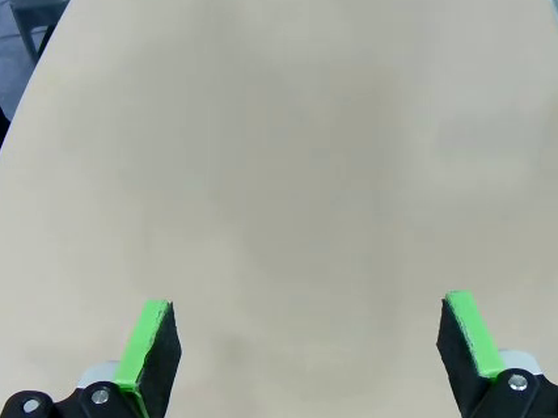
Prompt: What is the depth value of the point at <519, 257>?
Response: 362 mm.

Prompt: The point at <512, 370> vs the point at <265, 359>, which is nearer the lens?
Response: The point at <512, 370>.

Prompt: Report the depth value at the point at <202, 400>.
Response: 333 mm.

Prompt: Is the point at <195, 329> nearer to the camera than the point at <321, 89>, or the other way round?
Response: The point at <195, 329>.

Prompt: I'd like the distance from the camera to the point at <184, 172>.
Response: 409 mm.

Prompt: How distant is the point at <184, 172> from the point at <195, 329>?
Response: 137 mm.

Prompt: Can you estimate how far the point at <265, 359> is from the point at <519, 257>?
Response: 223 mm.

